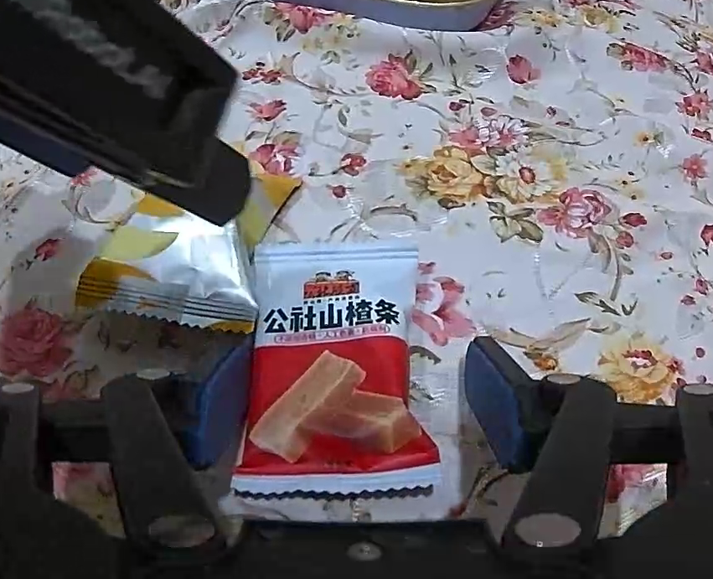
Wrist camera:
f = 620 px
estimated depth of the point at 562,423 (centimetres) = 8
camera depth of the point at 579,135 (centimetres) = 23
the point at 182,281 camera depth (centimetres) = 17
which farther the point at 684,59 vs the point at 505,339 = point at 684,59
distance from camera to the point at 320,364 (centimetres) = 16
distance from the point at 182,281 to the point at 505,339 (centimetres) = 9
